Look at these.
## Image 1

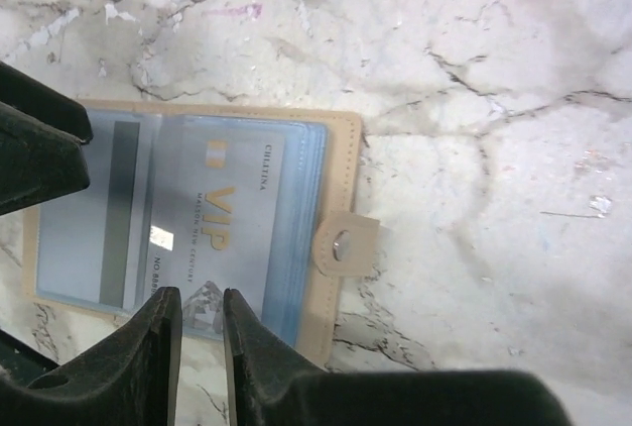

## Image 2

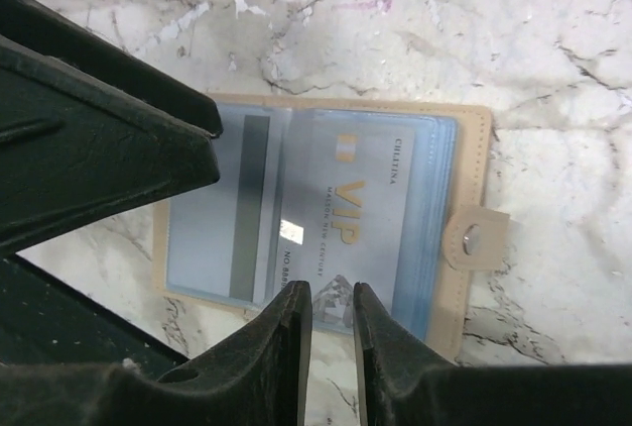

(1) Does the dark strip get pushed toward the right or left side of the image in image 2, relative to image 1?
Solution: Right
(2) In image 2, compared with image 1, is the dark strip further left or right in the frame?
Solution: Right
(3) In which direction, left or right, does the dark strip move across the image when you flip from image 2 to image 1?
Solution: Left
